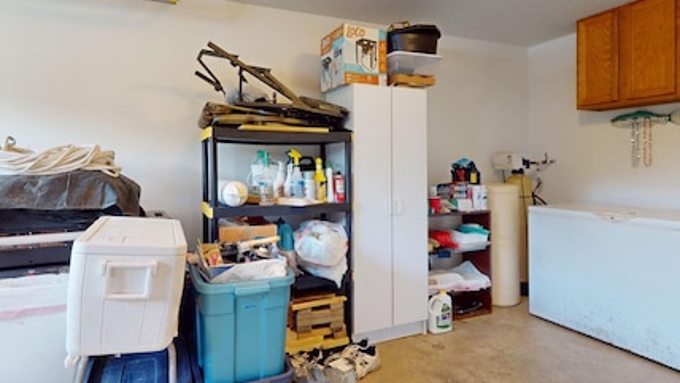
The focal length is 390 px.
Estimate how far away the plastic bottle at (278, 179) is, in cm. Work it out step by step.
Opposite edges: (279, 161), (277, 198)
Actual size ≈ 24.4 cm
Size in pixels = √((279 - 277)² + (198 - 161)²) = 37 px
Distance from the camera = focal length · actual size / size in pixels = 390 · 24.4 / 37 = 257.2 cm
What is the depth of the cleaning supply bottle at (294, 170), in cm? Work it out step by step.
Opposite edges: (294, 148), (294, 197)
Actual size ≈ 31.9 cm
Size in pixels = 197 - 148 = 49 px
Distance from the camera = focal length · actual size / size in pixels = 390 · 31.9 / 49 = 253.9 cm
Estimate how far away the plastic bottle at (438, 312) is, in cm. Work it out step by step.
Opposite edges: (440, 291), (440, 333)
Actual size ≈ 31.0 cm
Size in pixels = 333 - 291 = 42 px
Distance from the camera = focal length · actual size / size in pixels = 390 · 31.0 / 42 = 287.9 cm
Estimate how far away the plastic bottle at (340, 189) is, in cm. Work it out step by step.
Opposite edges: (338, 172), (340, 202)
Actual size ≈ 19.7 cm
Size in pixels = √((340 - 338)² + (202 - 172)²) = 30 px
Distance from the camera = focal length · actual size / size in pixels = 390 · 19.7 / 30 = 256.1 cm
